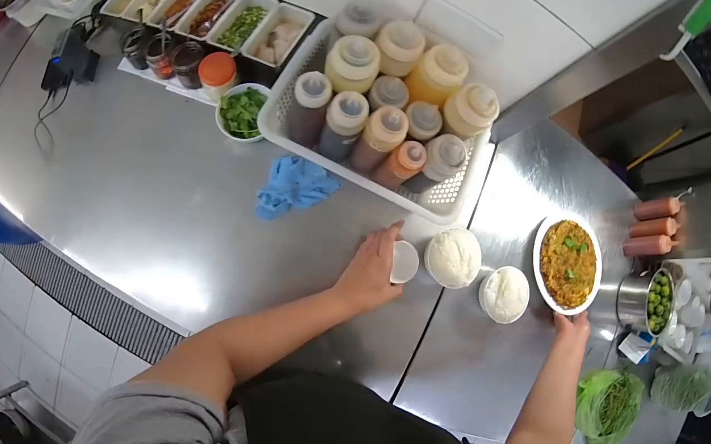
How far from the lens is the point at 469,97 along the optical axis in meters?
0.446

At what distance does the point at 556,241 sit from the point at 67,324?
6.187 ft

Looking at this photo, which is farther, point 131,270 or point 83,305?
point 83,305

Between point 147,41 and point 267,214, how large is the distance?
41.6 cm

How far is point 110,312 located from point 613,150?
280.7 cm

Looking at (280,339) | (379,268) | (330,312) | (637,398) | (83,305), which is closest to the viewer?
(280,339)

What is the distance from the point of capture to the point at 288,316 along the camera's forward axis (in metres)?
0.438

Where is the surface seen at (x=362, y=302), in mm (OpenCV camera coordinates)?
(10, 119, 510)

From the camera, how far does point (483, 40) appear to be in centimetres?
45.8

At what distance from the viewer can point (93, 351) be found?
1185 mm

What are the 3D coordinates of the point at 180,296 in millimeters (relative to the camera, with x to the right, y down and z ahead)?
(-312, 128, 558)

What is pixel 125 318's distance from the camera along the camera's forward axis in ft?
4.031

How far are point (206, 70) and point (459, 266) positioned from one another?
535mm

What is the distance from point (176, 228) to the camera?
0.572 metres

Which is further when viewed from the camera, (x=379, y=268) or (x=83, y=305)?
(x=83, y=305)

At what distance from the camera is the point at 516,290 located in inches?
22.89

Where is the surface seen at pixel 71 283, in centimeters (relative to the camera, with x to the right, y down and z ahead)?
(-128.7, 25.0, 117.6)

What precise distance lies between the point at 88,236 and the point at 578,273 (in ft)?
3.467

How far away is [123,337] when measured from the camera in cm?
120.5

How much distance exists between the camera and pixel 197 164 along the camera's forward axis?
57.4 cm

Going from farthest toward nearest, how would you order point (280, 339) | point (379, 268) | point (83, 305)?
point (83, 305), point (379, 268), point (280, 339)

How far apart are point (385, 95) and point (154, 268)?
0.500 metres
